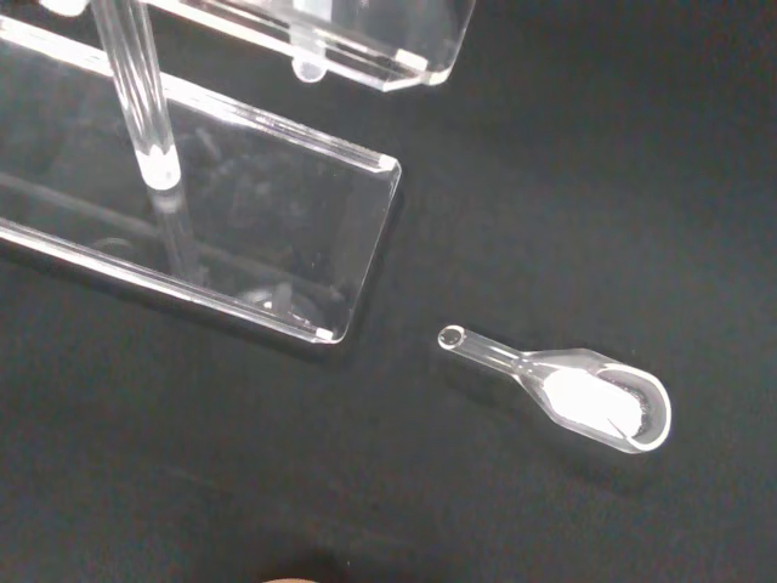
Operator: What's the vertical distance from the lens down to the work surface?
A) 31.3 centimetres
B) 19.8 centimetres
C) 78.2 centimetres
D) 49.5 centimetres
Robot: A
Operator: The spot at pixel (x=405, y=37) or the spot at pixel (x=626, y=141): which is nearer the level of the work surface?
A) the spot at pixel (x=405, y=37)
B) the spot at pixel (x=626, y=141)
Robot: B
